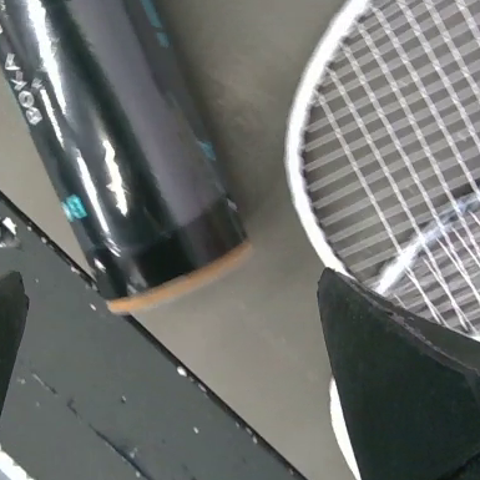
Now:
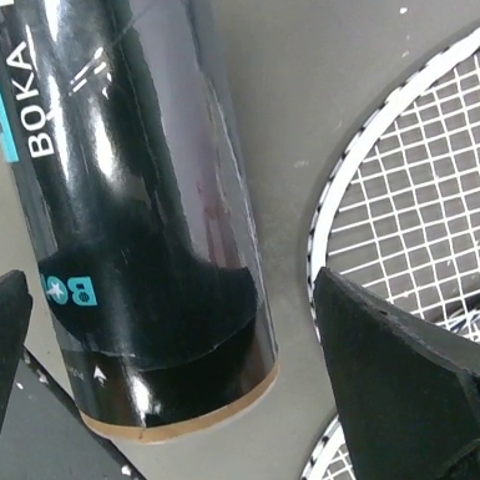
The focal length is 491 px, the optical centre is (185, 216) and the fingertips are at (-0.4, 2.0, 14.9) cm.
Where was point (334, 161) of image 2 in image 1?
[293, 88]
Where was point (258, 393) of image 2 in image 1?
[223, 262]
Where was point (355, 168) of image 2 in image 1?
[315, 92]
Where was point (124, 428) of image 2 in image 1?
[120, 300]
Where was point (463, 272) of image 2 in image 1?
[443, 167]
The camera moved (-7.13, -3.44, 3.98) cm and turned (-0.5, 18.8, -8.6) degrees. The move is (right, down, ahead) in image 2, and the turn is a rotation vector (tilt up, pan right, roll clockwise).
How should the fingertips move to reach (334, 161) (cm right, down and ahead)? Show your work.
Same point in image 1: (293, 88)
Lens distortion: small
Without the rotation = (293, 88) rotated by (0.5, -18.8, 8.6) degrees = (148, 92)
Disparity in x = 148 - 334 = -186 px
Pixels from centre = 148 - 185 = -37 px
Depth = (focal length * move right - pixels from centre * move ahead) / disparity = (491 * (-7.13) - (-37) * 3.98) / (-186) = (-3500.83 - (-147.26)) / (-186) = -3353.57 / (-186) = 18.0 cm
Right of the camera = (x - centre x) * depth / focal length = (334 - 185) * 18.0 / 491 = 5.5 cm
Down from the camera = (y - centre y) * depth / focal length = (161 - 216) * 18.0 / 491 = -2.0 cm
From the fingertips = (right, down, depth) - fingertips = (5.5, -2.0, 18.0) - (-0.4, 2.0, 14.9) = (5.9, -4.0, 3.1) cm
Would the fingertips close on that exact spot? no
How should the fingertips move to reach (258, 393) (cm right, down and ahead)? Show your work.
Same point in image 1: (223, 262)
Lens distortion: small
Without the rotation = (223, 262) rotated by (0.5, -18.8, 8.6) degrees = (52, 252)
Disparity in x = 52 - 258 = -206 px
Pixels from centre = 52 - 185 = -133 px
Depth = (focal length * move right - pixels from centre * move ahead) / disparity = (491 * (-7.13) - (-133) * 3.98) / (-206) = (-3500.83 - (-529.34)) / (-206) = -2971.49 / (-206) = 14.4 cm
Right of the camera = (x - centre x) * depth / focal length = (258 - 185) * 14.4 / 491 = 2.1 cm
Down from the camera = (y - centre y) * depth / focal length = (393 - 216) * 14.4 / 491 = 5.2 cm
From the fingertips = (right, down, depth) - fingertips = (2.1, 5.2, 14.4) - (-0.4, 2.0, 14.9) = (2.5, 3.2, -0.5) cm
Would the fingertips close on that exact spot? maybe
